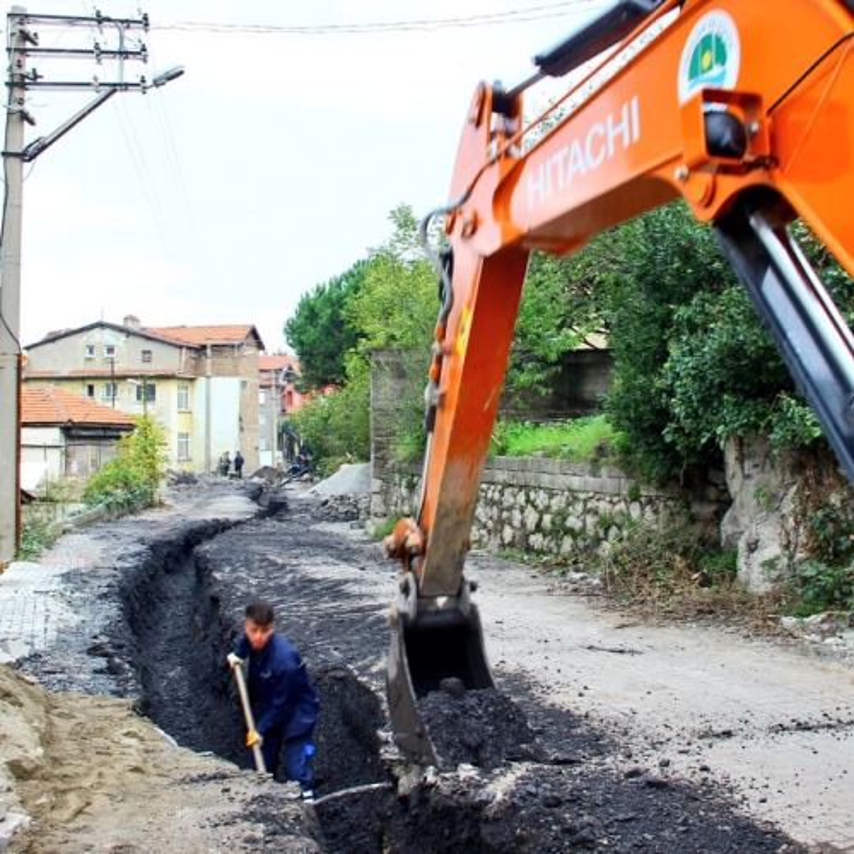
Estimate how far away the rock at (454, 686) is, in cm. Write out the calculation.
Edge pixels: (439, 687), (465, 687)
Actual span ~ 12.9 cm
Apparent span = 465 - 439 = 26 px
Focal length ~ 1030 px
Depth = focal length * actual span / apparent span = 1030 * 12.9 / 26 = 511.0 cm
